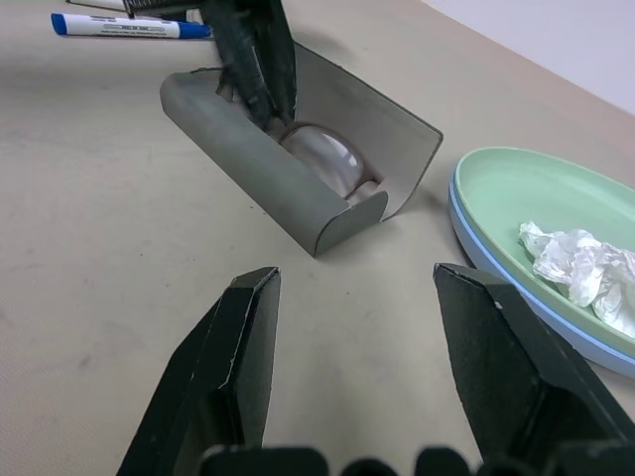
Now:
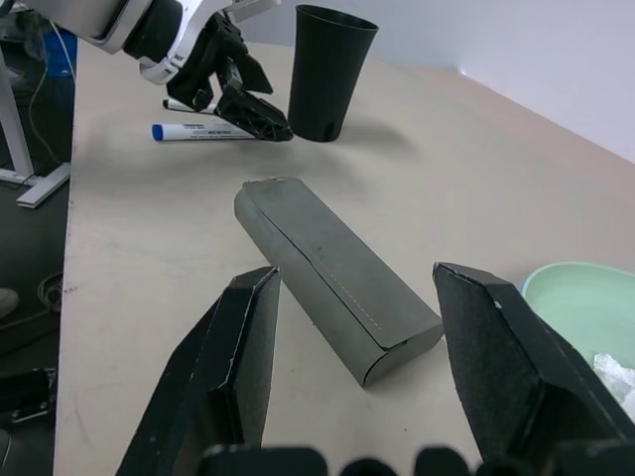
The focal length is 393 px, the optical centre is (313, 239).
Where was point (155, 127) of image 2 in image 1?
[54, 17]
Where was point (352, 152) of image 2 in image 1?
hidden
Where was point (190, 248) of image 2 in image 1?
[111, 140]
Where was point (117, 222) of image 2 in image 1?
[18, 115]
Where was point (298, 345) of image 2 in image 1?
[241, 225]
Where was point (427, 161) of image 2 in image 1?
[367, 61]
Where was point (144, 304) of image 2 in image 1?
[60, 194]
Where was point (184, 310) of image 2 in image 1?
[109, 198]
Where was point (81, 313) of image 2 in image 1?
out of view
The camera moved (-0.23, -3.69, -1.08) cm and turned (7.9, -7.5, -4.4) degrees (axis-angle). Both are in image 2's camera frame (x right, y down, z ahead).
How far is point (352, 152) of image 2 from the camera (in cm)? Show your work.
In image 1: hidden, so can't triangulate
Depth by eye: about 40.9 cm
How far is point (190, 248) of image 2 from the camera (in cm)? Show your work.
In image 1: (111, 140)
Lens distortion: small
With the camera's turn undone = (111, 140) rotated by (-7.9, 7.5, 4.4) degrees = (182, 188)
Disparity in y = 188 - 248 = -60 px
Pixels from centre = 188 - 239 = -51 px
Depth = (focal length * move down - pixels from centre * move ahead) / disparity = (393 * (-3.69) - (-51) * (-1.08)) / (-60) = (-1450.17 - 55.08) / (-60) = -1505.25 / (-60) = 25.1 cm
